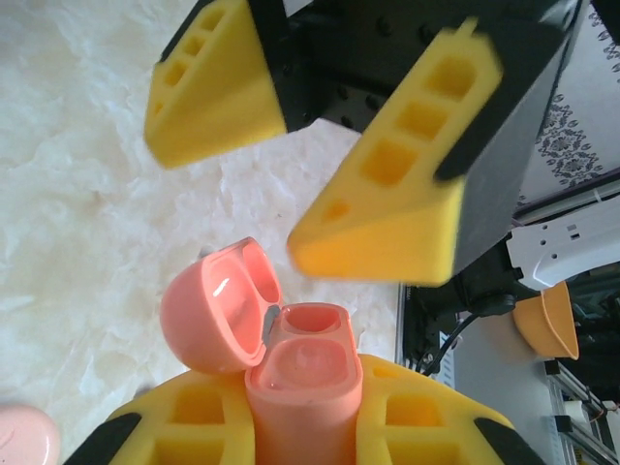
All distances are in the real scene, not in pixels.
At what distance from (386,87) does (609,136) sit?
682mm

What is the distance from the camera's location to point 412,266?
0.090 m

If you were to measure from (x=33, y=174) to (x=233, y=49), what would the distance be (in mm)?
197

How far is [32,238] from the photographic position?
0.780 ft

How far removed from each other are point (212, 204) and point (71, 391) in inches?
7.09

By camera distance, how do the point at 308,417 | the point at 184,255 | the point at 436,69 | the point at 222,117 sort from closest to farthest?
the point at 308,417, the point at 436,69, the point at 222,117, the point at 184,255

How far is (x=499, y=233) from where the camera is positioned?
10.7 cm

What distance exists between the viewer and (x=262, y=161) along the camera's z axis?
16.23 inches

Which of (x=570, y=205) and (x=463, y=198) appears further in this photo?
(x=570, y=205)

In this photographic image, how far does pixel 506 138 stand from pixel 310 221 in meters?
0.043

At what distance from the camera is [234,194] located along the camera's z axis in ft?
1.212

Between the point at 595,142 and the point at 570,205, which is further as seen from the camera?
the point at 570,205

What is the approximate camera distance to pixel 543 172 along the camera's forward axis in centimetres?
70.5

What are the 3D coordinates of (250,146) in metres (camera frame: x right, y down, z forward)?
(-0.057, -0.095, 0.407)

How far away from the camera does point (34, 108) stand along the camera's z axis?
26.6 centimetres

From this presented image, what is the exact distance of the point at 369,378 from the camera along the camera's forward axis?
0.075 metres

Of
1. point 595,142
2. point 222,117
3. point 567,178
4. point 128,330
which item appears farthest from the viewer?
point 567,178

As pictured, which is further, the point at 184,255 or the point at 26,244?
the point at 184,255

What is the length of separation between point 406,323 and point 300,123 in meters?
0.376

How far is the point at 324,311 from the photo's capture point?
102mm

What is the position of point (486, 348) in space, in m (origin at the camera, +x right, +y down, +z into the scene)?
(0.307, 0.189, 0.634)

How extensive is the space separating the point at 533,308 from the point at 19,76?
830mm

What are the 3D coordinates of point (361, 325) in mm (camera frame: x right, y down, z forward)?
(66, 102, 431)
